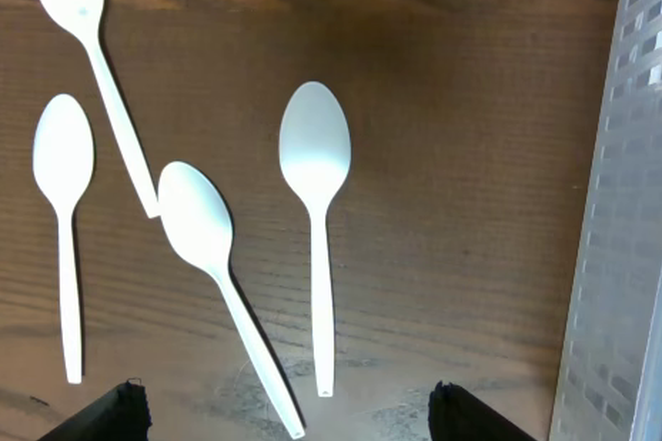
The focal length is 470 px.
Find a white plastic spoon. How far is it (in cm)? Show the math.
Location: (62, 146)
Opposite edges: (63, 94), (63, 348)
Size in pixels = 348 - 94 = 254 px
Physical size ≈ 14.9 cm
Depth = focal length * physical size / size in pixels = 470 * 14.9 / 254 = 27.6 cm
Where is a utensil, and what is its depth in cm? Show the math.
Location: (313, 129)
Opposite edges: (315, 82), (315, 356)
Size in pixels = 356 - 82 = 274 px
Physical size ≈ 14.7 cm
Depth = focal length * physical size / size in pixels = 470 * 14.7 / 274 = 25.2 cm
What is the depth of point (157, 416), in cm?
27.5
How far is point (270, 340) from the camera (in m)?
0.26
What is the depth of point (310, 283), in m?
0.25
